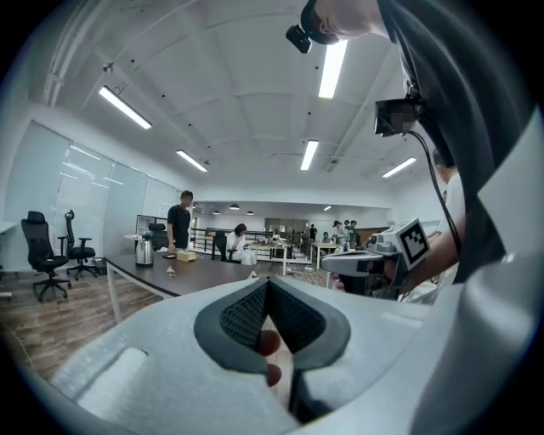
1. Which of these is closer to the viewer: pixel <210, 142> or pixel <212, 127>? Use a full sentence.
Comparing how far pixel <210, 142> and pixel <212, 127> are from the camera, the nearer is pixel <212, 127>.
2. Which of these is closer to the viewer: pixel <230, 217> or pixel <203, 271>? Use a full sentence.
Comparing how far pixel <230, 217> and pixel <203, 271> are from the camera, the nearer is pixel <203, 271>.
3. Which of these is closer to the viewer: pixel <166, 182> or pixel <253, 257>? Use a full sentence.
Comparing how far pixel <166, 182> and pixel <253, 257> are from the camera, the nearer is pixel <253, 257>.
4. Pixel <316, 136> is how far from the camera? Use a full sentence.
Measured from the camera, pixel <316, 136> is 3.08 meters away.
5. So how far is pixel <230, 217> from pixel <316, 136>? Use a full sentence.
The real-world distance between pixel <230, 217> and pixel <316, 136> is approximately 5.03 meters.
6. Distance from pixel <212, 127> to pixel <166, 182>? Use a full sentence.
distance from pixel <166, 182> to pixel <212, 127> is roughly 2.32 meters
